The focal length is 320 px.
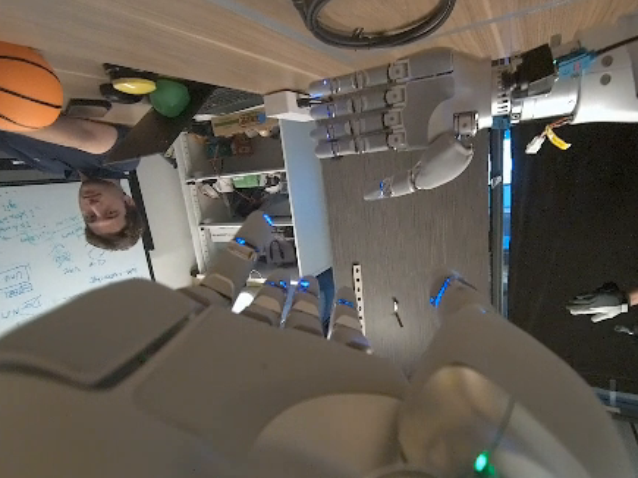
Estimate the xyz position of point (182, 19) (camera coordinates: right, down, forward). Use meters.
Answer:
(-0.154, -0.236, 0.423)

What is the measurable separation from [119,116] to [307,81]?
674 mm

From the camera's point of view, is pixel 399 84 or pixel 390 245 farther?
pixel 390 245

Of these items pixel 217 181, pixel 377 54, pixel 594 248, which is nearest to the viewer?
pixel 377 54

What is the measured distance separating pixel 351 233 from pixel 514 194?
0.88 meters

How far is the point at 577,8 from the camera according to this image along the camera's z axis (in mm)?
412

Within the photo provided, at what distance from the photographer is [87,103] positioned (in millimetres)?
905

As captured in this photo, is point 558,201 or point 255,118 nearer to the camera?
point 558,201

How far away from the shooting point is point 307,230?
72.39 inches

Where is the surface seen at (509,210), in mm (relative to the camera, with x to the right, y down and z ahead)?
(1004, -139, 1574)

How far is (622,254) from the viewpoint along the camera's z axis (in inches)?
52.49

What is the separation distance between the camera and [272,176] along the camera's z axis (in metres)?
1.92

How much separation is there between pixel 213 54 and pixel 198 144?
1.83 metres

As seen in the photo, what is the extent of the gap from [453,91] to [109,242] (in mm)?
1477

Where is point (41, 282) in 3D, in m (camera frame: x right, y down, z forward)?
(-1.202, 0.185, 1.657)

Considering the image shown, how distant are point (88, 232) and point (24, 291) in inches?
19.07

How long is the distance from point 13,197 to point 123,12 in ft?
5.17

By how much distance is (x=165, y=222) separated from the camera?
7.274ft

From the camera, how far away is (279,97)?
74.8 cm

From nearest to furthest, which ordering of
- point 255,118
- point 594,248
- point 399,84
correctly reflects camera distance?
point 399,84, point 594,248, point 255,118

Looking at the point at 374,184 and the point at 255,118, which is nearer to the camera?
the point at 374,184

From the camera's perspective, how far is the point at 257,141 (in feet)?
7.22

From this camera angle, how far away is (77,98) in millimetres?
894
